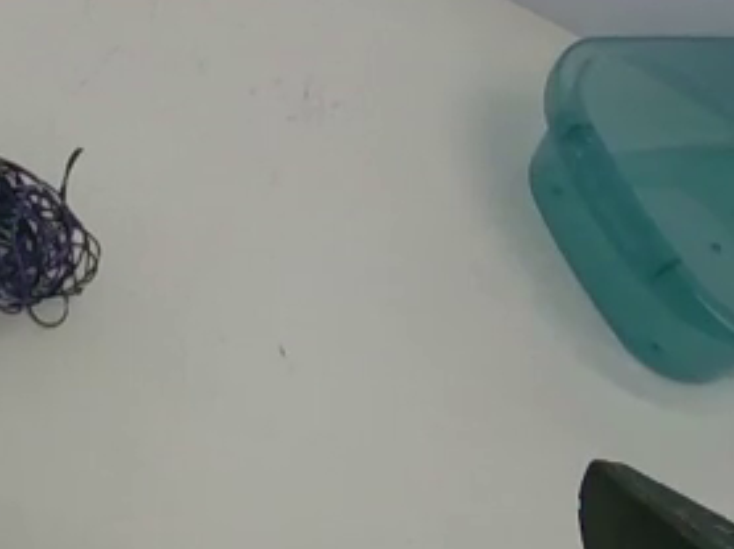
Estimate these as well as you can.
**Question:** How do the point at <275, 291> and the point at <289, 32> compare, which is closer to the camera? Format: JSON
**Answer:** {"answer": "point at <275, 291>"}

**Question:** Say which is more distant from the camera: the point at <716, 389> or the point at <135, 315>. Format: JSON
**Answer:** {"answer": "point at <716, 389>"}

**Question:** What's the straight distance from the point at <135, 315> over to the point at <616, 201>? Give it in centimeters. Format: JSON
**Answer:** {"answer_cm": 28.8}

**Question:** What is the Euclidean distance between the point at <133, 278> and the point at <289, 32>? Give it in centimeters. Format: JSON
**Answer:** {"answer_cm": 24.2}

